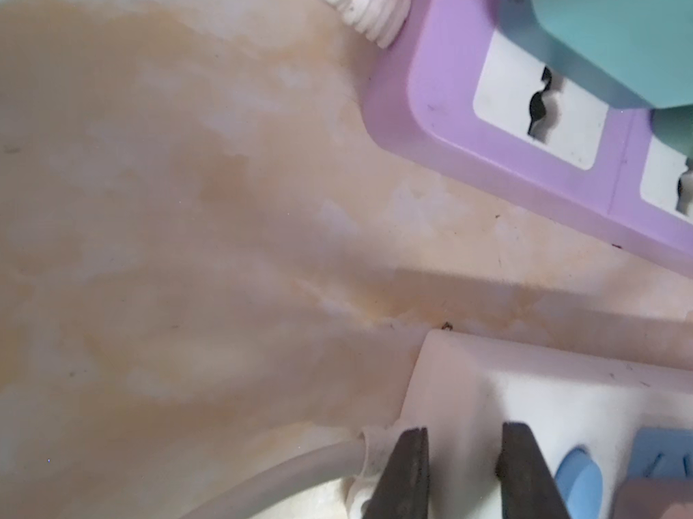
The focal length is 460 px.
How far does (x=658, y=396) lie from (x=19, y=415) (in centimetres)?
13.9

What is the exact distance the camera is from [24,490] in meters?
0.110

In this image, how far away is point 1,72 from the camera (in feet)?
0.319

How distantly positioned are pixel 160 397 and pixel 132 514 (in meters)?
0.022

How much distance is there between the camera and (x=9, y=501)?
110 millimetres

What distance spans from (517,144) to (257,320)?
2.70 inches

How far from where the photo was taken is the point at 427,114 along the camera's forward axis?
0.084 m

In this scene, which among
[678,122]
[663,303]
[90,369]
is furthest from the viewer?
[663,303]

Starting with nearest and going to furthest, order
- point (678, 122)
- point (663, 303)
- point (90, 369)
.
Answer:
point (678, 122)
point (90, 369)
point (663, 303)

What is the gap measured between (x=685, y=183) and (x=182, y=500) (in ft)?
0.458

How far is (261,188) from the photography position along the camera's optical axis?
0.359 ft

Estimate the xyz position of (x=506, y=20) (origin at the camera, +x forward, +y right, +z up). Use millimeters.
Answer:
(79, 30, 43)

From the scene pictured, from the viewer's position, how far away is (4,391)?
107 millimetres

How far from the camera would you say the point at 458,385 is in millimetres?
101

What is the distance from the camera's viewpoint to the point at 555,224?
0.420ft

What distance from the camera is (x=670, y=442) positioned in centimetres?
11.2

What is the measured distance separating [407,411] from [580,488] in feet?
0.144

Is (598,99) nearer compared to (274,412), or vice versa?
(598,99)

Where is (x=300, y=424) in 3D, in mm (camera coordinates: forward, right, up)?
(120, -9, -36)

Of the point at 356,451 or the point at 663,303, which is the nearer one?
the point at 356,451

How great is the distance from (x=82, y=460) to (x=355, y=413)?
0.054m

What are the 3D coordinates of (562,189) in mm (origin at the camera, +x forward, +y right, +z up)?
(92, 48, 14)

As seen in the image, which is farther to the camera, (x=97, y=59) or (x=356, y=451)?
(x=356, y=451)
